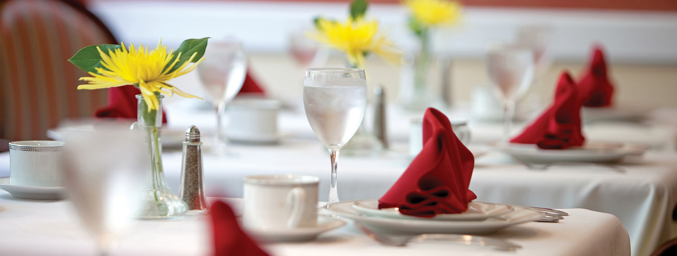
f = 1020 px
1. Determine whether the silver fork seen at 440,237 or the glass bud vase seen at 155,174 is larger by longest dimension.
The silver fork
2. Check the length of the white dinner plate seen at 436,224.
Roughly 0.25 m
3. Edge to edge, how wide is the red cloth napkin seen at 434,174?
Roughly 0.12 m
